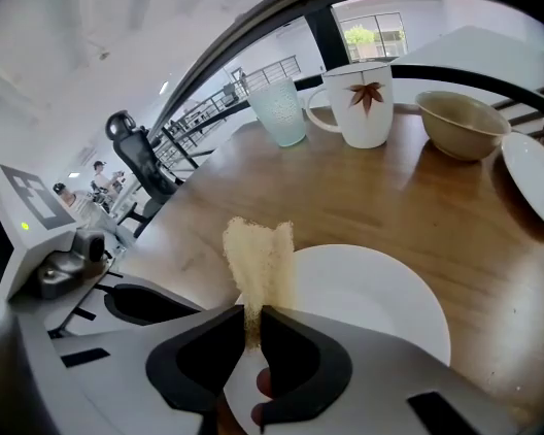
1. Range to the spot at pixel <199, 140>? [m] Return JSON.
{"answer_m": 3.991}
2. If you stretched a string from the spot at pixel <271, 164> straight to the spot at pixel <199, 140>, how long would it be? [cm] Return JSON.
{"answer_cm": 476.3}
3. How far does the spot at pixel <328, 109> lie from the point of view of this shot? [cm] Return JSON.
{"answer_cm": 30.1}
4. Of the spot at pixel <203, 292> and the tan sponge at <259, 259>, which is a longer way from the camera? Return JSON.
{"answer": "spot at pixel <203, 292>"}
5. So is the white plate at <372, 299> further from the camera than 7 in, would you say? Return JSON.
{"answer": false}
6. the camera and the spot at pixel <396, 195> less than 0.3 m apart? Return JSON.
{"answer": true}
